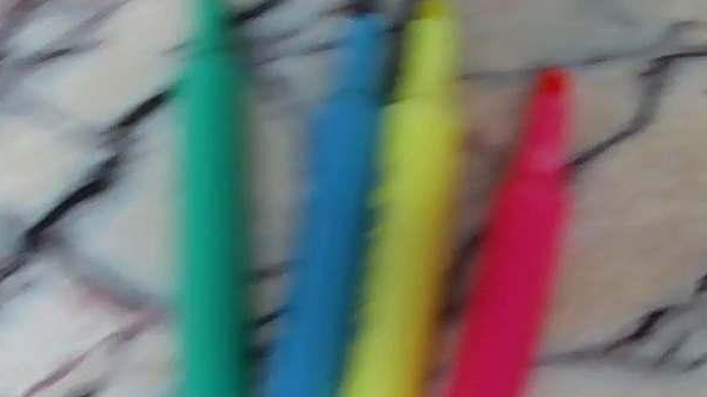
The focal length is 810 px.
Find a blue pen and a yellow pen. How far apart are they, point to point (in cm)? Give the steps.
Blue pen: pixel (342, 137), depth ≈ 16.4 cm
Yellow pen: pixel (422, 124), depth ≈ 15.9 cm
Gap in the image plane ≈ 1.6 cm
Depth gap = 16.4 − 15.9 = 0.5 cm
Distance = √(gap in the image plane² + depth gap²) = √(1.6² + 0.5²) = 1.7 cm
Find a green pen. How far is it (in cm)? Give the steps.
Location: (210, 310)
Opposite edges: (181, 232), (245, 232)
Apparent size = 245 − 181 = 64 px
Actual size ≈ 1.4 cm
Distance from the camera = focal length × actual size ÷ apparent size = 810 × 1.4 ÷ 64 = 17.7 cm
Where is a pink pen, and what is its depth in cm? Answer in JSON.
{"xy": [523, 238], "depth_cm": 15.0}
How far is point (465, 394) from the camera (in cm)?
14.7
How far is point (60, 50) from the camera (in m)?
0.20
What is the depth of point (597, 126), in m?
0.16
